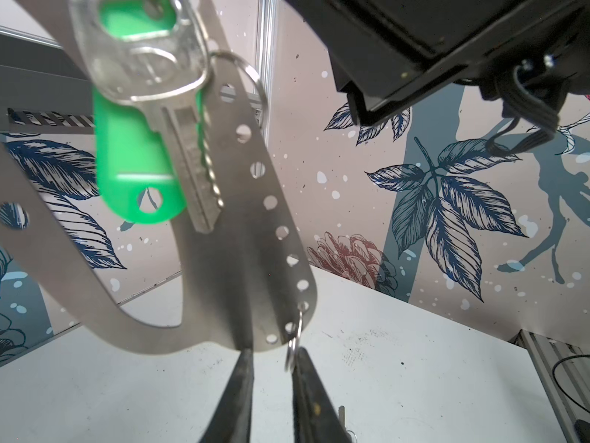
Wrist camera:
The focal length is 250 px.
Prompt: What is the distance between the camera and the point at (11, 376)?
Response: Depth: 321 mm.

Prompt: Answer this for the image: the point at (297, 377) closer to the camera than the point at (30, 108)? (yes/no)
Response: yes

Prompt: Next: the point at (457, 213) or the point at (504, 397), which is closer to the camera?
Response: The point at (504, 397) is closer.

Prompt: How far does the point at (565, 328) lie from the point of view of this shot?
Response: Around 572 mm.

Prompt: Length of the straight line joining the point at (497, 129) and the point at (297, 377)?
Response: Straight line: 632 mm.

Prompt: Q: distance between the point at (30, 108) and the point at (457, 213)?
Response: Somewhere around 734 mm.

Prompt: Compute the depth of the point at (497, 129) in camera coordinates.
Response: It's roughly 525 mm from the lens.

